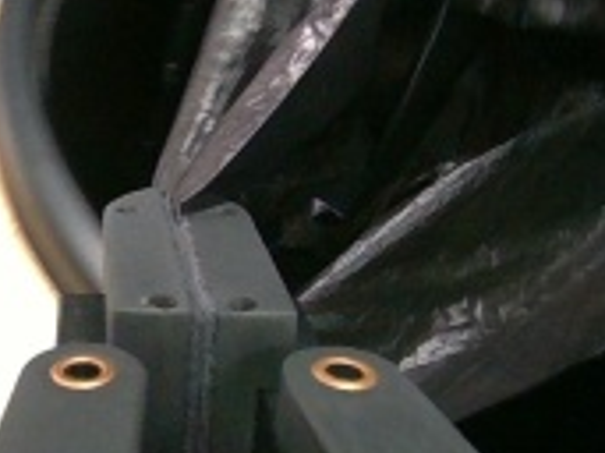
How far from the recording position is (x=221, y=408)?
0.089 meters

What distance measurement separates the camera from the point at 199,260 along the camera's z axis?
10.1 centimetres

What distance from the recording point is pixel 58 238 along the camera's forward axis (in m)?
0.140

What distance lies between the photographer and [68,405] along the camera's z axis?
0.069 meters

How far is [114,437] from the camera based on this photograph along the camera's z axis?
0.216ft

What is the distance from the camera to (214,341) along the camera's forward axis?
0.287 ft

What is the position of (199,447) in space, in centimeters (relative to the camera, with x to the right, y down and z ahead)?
(-1.2, 2.6, 8.9)

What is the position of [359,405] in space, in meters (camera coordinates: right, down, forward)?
(0.005, 0.017, 0.076)

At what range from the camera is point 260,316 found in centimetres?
8.8

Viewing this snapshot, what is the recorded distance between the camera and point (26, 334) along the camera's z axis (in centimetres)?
40.4

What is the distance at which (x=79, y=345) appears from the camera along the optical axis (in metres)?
0.079
